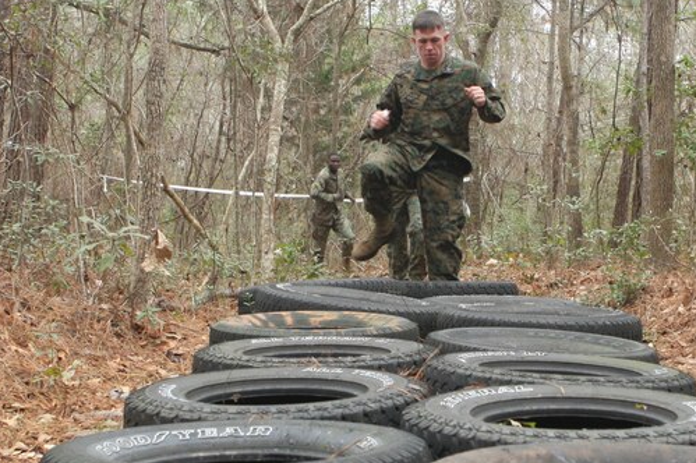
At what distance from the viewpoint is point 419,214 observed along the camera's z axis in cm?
1017

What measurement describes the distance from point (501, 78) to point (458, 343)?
27.5m

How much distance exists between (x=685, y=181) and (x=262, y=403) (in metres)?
24.1

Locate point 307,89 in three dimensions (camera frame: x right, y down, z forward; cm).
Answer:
(-79, -281, 2316)

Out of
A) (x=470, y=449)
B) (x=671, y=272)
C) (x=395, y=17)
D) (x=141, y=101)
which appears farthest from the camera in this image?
(x=395, y=17)

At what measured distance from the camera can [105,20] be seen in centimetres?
1327

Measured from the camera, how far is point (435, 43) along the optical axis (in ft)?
30.8

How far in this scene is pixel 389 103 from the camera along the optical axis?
9921mm

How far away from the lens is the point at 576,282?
11949mm

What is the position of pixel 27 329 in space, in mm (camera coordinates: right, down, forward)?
(-1956, 604, 7171)

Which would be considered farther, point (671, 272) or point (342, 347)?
point (671, 272)

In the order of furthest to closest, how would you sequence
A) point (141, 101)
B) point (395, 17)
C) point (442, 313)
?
point (395, 17) > point (141, 101) > point (442, 313)

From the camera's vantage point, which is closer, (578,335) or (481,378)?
(481,378)

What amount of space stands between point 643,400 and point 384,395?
0.93 m

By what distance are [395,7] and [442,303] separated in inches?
813

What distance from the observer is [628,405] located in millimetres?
4114

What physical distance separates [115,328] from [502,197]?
2053cm

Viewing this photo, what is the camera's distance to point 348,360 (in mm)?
5312

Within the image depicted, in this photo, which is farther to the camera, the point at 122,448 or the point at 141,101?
the point at 141,101

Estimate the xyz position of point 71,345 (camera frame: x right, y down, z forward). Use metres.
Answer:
(-1.74, 0.72, 7.40)

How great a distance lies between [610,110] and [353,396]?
97.2 feet

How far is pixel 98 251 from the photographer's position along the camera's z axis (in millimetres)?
9394

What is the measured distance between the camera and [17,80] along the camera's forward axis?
10911mm
